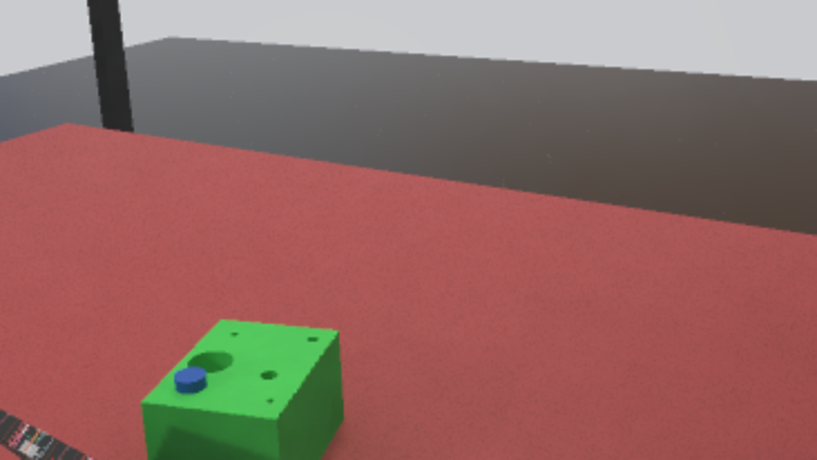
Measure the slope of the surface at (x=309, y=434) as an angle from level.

around 90°

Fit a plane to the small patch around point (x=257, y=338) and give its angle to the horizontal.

around 0°

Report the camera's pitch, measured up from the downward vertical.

around 70°

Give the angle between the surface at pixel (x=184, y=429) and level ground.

around 90°

